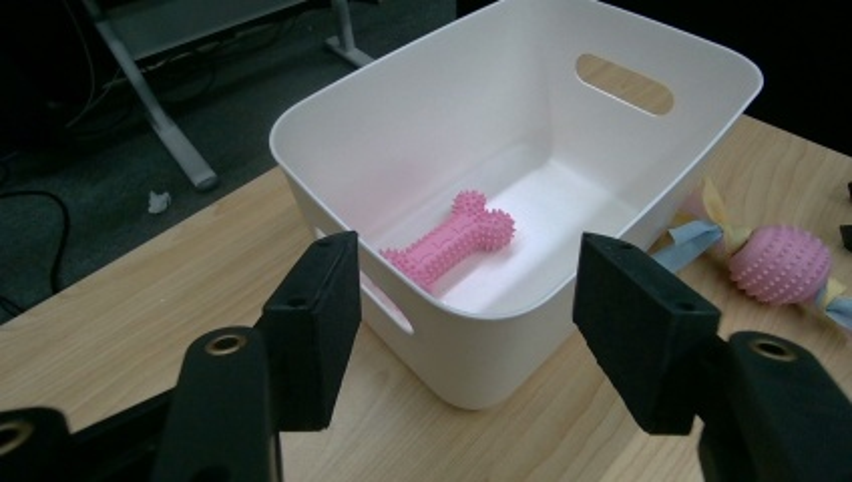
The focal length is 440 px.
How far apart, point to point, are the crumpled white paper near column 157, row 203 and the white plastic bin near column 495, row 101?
Around 47.7 inches.

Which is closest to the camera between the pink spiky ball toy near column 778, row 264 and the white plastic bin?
The pink spiky ball toy.

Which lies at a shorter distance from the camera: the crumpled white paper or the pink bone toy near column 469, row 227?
The pink bone toy.

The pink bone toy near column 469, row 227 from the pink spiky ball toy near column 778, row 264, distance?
Around 8.3 inches.

